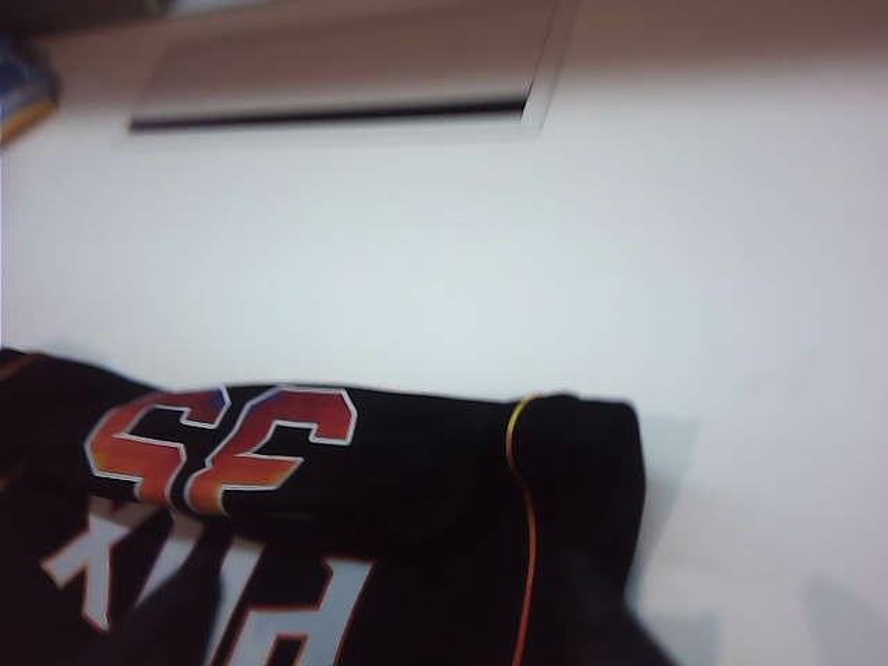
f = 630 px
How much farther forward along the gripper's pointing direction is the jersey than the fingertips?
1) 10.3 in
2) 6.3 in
2

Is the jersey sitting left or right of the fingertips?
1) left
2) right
1

